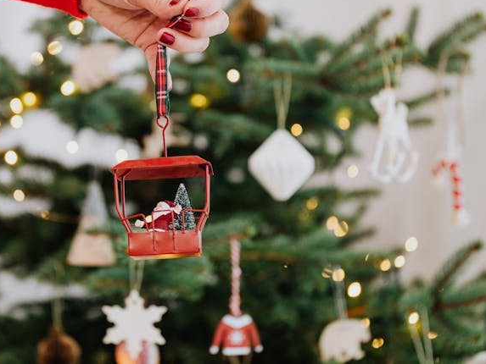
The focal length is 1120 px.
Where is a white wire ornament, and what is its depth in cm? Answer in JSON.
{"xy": [392, 135], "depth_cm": 125.8}
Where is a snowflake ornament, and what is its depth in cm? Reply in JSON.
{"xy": [133, 323], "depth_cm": 118.3}
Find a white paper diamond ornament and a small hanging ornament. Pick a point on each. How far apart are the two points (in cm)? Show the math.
White paper diamond ornament: at (282, 164), depth ≈ 128.0 cm
Small hanging ornament: at (452, 143), depth ≈ 139.0 cm
Offset across the image ≈ 22.4 cm
Depth offset = 139.0 − 128.0 = 11.0 cm
Straight-line distance = √(offset across the image² + depth offset²) = √(22.4² + 11.0²) = 25.0 cm
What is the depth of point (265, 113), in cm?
149.2
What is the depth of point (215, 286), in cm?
147.3
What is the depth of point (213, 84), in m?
1.435
